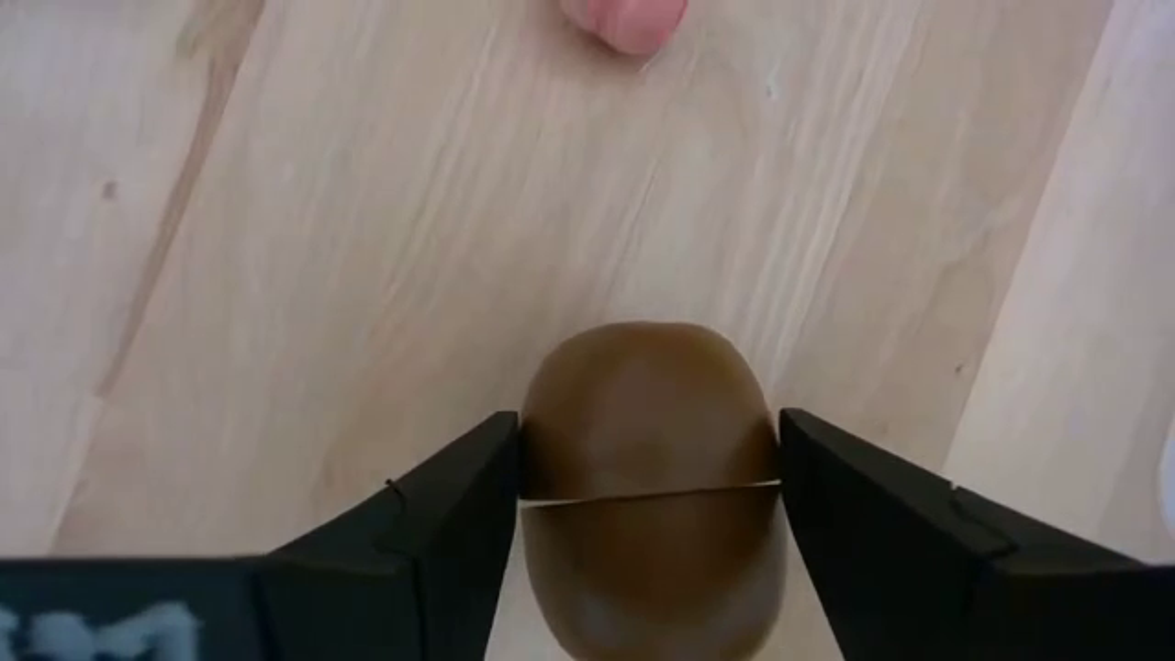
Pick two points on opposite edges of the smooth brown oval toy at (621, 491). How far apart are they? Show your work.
Physical span ≈ 4.1 cm
Edges: (520, 491), (779, 491)
Span in the image = 779 - 520 = 259 px
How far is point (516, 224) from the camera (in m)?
0.103
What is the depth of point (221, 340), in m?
0.102
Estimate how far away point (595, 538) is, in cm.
8.7
